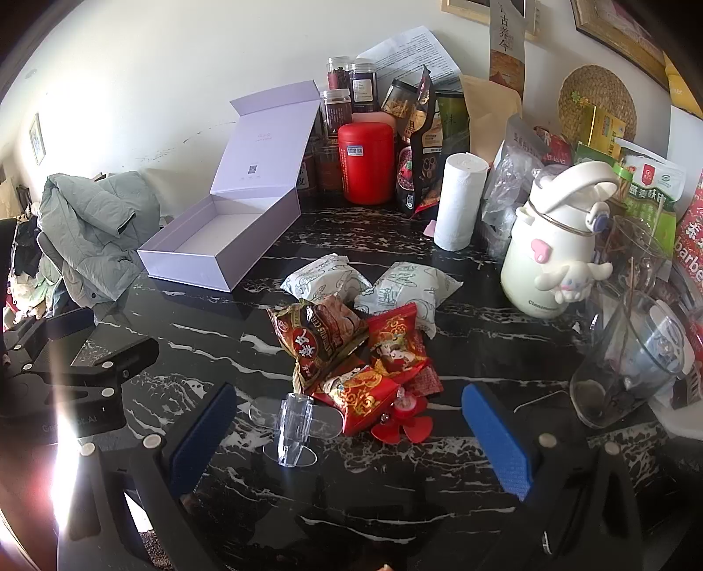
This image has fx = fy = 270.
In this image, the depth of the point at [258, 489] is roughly 16.9 cm.
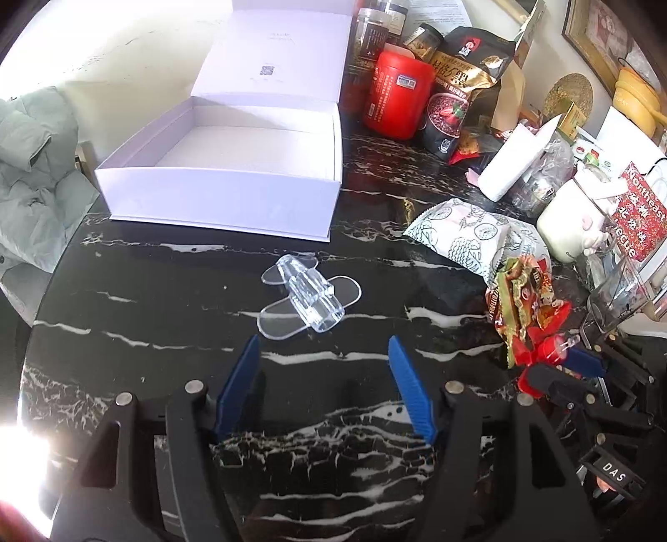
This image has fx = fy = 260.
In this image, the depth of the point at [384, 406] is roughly 14.2 cm.
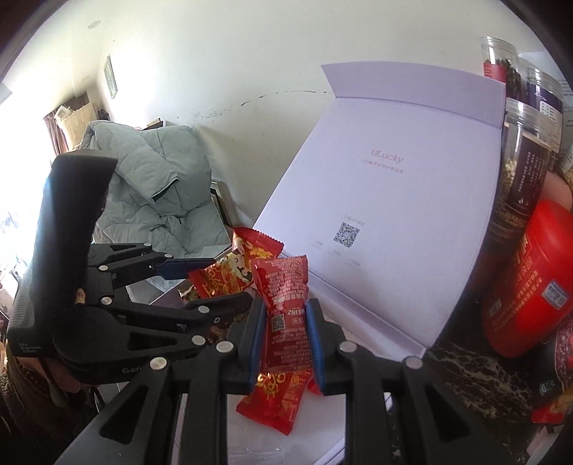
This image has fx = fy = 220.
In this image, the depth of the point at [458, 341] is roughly 16.7 cm.
